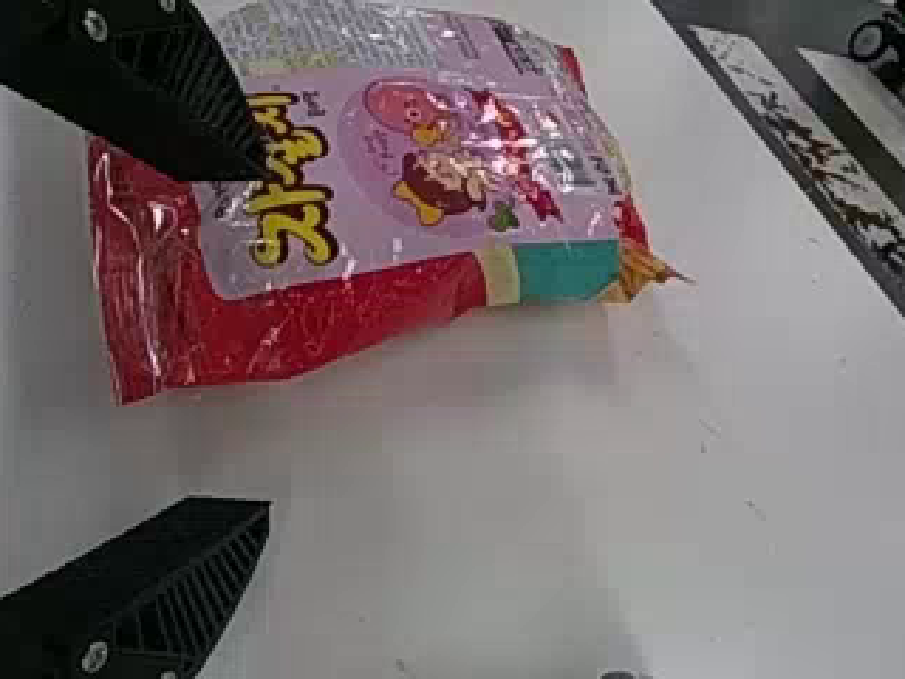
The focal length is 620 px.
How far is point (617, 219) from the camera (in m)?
0.250
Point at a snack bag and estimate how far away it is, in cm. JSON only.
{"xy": [439, 205], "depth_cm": 21.5}
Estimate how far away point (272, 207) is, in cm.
19.6
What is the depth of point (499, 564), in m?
0.211
